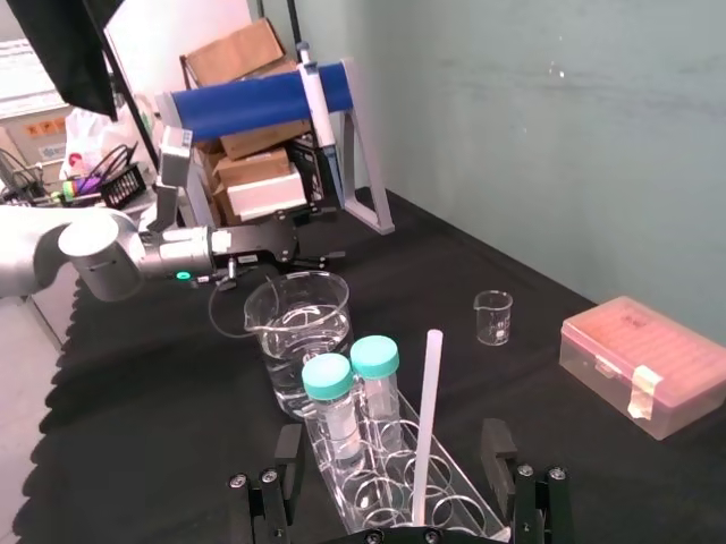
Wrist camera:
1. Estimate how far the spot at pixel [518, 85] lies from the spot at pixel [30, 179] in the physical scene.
1520 mm
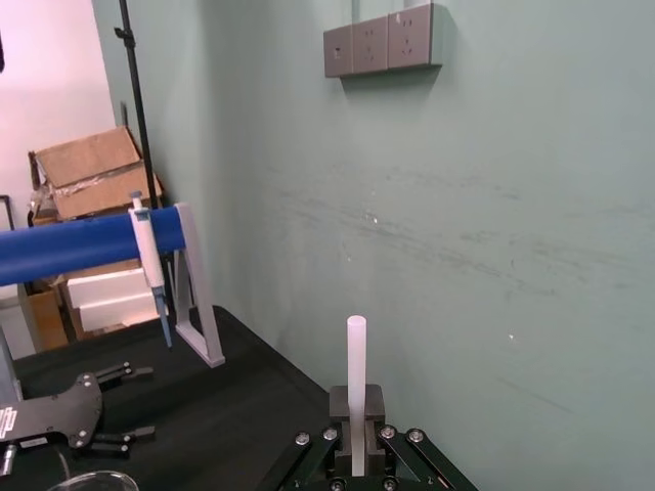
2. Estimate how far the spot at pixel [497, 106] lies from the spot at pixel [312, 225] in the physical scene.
547 mm
